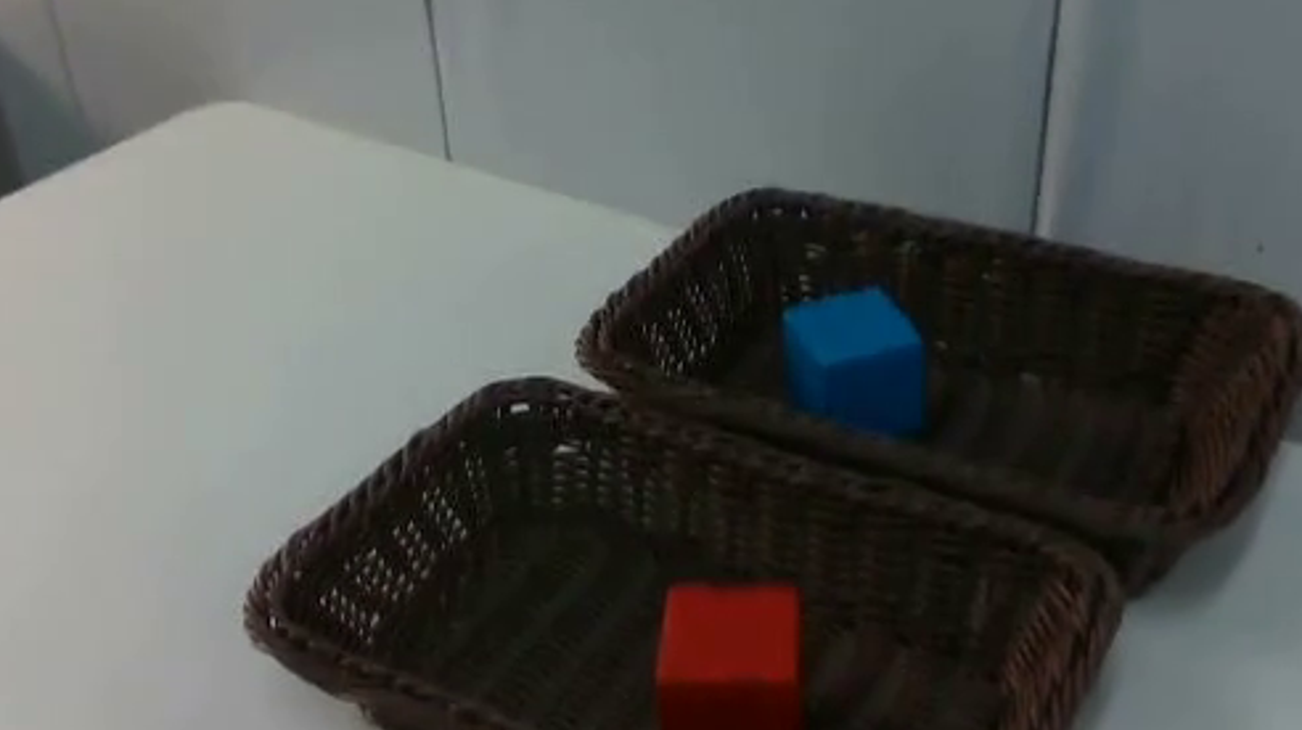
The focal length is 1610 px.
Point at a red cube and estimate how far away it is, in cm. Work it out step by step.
Pixel: (726, 689)
Edge pixels: (657, 682), (797, 682)
Size in pixels = 797 − 657 = 140 px
True size ≈ 4.8 cm
Depth = focal length × true size ÷ size in pixels = 1610 × 4.8 ÷ 140 = 55.2 cm
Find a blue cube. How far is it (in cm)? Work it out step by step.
Pixel: (850, 345)
Edge pixels: (787, 362), (924, 362)
Size in pixels = 924 − 787 = 137 px
True size ≈ 6.1 cm
Depth = focal length × true size ÷ size in pixels = 1610 × 6.1 ÷ 137 = 71.7 cm
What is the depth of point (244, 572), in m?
0.716
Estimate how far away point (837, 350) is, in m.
0.708
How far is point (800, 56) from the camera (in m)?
0.843
